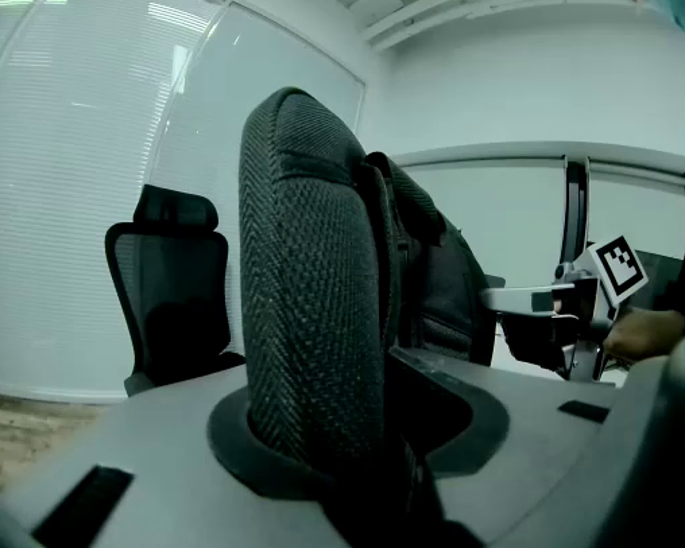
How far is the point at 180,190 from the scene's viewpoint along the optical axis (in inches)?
31.94

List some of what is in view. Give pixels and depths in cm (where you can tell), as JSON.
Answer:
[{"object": "chair", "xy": [171, 300], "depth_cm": 74.6}, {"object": "blinds", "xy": [31, 177]}, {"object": "strap", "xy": [313, 311]}, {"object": "bag", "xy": [442, 280]}]

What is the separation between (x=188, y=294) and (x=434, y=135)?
71.01 inches

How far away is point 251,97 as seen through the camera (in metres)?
0.86

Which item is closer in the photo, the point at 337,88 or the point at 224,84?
the point at 224,84

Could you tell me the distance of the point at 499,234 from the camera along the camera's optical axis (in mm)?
1089

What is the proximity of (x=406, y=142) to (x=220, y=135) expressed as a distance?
131.7cm

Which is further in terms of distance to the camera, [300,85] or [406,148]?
[406,148]

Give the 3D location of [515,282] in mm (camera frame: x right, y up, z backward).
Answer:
(1068, -74, -1025)

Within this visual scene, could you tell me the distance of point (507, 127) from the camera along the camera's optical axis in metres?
0.85

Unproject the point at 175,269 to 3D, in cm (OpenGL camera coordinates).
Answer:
(-71.5, 0.2, -74.9)

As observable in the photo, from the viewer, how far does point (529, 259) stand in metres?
0.96

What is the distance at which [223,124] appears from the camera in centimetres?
83.2

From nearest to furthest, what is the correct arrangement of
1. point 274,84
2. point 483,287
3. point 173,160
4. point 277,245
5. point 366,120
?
point 277,245, point 483,287, point 173,160, point 274,84, point 366,120

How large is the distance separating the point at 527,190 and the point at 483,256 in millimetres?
530

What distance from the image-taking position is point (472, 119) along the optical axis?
3.272 ft

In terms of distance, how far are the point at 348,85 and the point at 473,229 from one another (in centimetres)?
148.6

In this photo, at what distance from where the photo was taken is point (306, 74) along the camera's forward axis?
3.299 ft
